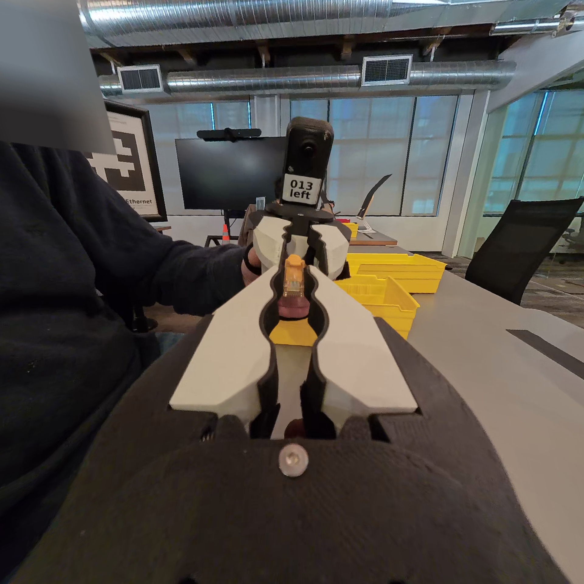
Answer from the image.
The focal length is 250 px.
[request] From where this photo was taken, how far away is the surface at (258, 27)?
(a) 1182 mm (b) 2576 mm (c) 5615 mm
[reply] (b) 2576 mm
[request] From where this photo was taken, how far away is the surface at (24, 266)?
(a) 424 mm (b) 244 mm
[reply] (b) 244 mm
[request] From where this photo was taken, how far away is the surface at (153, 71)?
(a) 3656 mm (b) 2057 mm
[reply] (a) 3656 mm
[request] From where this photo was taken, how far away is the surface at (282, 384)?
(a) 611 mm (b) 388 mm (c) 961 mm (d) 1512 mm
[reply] (b) 388 mm
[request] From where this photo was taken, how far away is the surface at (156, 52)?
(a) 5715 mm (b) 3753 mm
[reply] (b) 3753 mm
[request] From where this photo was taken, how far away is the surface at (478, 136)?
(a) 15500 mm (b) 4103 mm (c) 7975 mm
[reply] (b) 4103 mm
